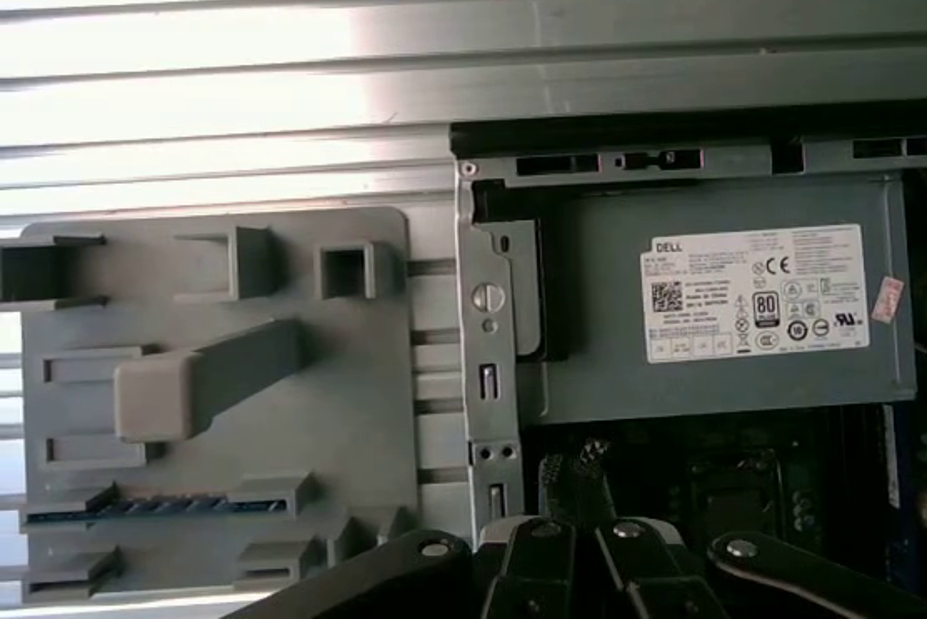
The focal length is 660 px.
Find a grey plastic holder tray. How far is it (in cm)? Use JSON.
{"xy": [235, 377], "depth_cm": 28.4}
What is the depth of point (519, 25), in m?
0.386
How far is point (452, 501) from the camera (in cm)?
37.6
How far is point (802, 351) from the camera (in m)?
0.225
